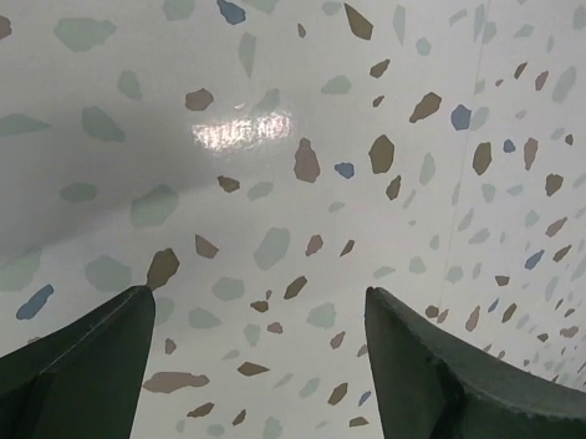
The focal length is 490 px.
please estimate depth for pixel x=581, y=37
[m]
0.26 meters
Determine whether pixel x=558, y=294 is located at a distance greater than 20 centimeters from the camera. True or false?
true
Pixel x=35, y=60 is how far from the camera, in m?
0.14 meters
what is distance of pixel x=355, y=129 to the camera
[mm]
211 millimeters
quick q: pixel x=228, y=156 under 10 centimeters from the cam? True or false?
false
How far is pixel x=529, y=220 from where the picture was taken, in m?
0.31 meters
